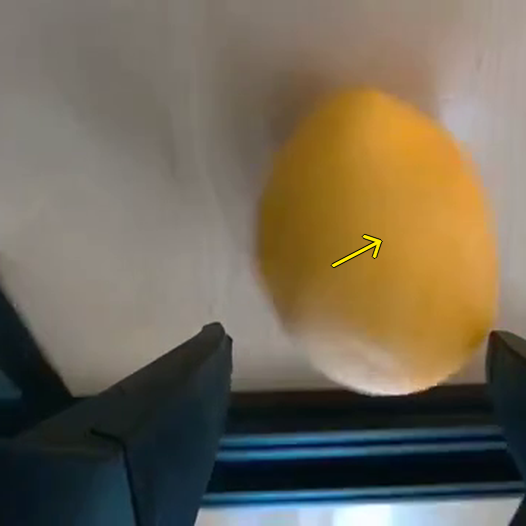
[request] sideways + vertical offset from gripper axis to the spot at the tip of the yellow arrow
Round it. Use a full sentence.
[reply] You point straight at the spot at the tip of the yellow arrow after moving 0.00 metres to the right and 0.03 metres up.
